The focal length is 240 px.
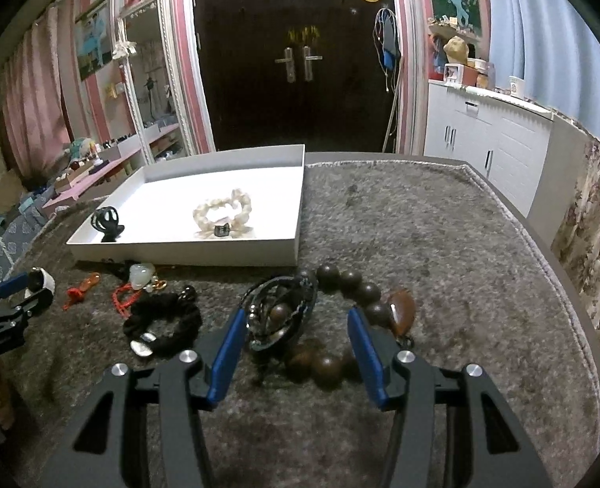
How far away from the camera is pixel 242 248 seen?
0.205 meters

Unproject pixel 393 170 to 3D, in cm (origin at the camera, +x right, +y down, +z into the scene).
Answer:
(15.5, -12.0, 36.6)

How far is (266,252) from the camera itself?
0.679 ft

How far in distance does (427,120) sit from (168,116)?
6.572 feet

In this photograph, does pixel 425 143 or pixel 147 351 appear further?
pixel 425 143

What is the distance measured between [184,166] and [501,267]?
0.509 meters

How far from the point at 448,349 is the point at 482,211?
0.232 metres

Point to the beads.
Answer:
(334, 286)

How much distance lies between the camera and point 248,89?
4.918ft

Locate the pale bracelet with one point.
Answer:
(224, 212)

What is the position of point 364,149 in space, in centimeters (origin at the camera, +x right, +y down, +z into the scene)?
(51.2, -74.3, 177.1)

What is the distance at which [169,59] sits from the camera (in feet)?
3.380

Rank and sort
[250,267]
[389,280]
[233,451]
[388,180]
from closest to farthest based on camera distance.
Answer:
[233,451] < [389,280] < [250,267] < [388,180]

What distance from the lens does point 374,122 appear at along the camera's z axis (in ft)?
5.310

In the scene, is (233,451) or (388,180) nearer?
(233,451)

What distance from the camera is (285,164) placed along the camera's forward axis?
15.35 inches

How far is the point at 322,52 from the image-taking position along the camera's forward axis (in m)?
1.302

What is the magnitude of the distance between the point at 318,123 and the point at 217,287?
5.728 feet

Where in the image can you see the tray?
(184, 254)

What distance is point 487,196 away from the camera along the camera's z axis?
0.300 m
